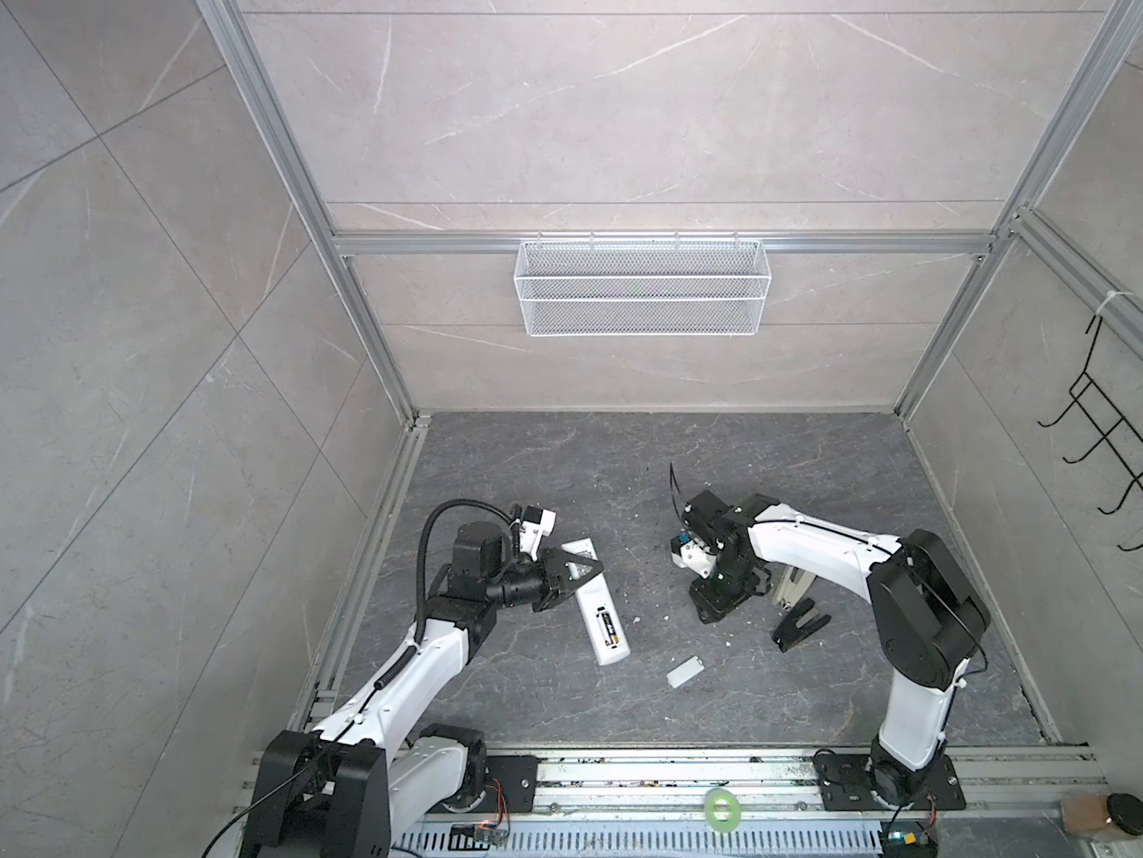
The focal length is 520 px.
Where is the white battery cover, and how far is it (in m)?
(682, 673), 0.852 m
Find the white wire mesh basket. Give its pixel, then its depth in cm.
(611, 297), 95.2 cm
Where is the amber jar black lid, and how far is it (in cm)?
(1101, 818), 66.7 cm
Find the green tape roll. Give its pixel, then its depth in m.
(721, 794), 0.748 m
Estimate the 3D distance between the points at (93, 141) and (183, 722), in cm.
66.9
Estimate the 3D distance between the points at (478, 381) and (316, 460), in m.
0.386
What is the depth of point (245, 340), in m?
0.748
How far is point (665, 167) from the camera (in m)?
0.843
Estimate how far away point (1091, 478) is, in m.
0.781
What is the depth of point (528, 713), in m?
0.815
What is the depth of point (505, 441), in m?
1.174
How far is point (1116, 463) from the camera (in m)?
0.724
